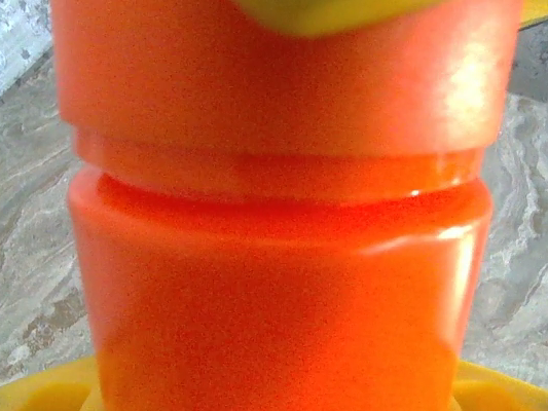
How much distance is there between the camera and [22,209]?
38.6cm

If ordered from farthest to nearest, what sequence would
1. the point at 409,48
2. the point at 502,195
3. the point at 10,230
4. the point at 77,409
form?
the point at 502,195 > the point at 10,230 > the point at 77,409 > the point at 409,48

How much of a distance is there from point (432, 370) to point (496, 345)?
0.360 metres

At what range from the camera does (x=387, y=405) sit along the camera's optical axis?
0.052 meters

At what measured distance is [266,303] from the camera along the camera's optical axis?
0.046 meters

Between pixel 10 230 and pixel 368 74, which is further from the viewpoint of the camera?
pixel 10 230

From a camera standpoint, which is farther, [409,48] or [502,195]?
[502,195]

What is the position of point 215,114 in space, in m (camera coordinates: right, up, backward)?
(-0.006, 0.010, -0.043)

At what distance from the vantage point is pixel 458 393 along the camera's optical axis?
7.0 centimetres

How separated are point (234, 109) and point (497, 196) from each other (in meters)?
0.465

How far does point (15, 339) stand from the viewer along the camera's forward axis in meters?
0.324

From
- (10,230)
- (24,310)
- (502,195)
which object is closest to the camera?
(24,310)

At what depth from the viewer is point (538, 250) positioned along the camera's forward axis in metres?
0.407

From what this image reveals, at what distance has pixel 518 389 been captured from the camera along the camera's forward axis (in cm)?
6.7

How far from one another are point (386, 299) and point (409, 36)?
1.12 inches

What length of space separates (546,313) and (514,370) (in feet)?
0.222

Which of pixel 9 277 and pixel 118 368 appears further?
pixel 9 277

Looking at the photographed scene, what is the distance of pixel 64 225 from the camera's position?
38.1 cm

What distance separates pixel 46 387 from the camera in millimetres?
66

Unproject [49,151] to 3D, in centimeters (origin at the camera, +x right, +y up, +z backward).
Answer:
(-24.0, 5.8, -42.4)

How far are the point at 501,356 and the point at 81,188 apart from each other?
0.393 metres

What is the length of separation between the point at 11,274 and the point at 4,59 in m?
0.262

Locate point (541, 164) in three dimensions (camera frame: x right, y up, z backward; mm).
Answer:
(306, 46, -467)
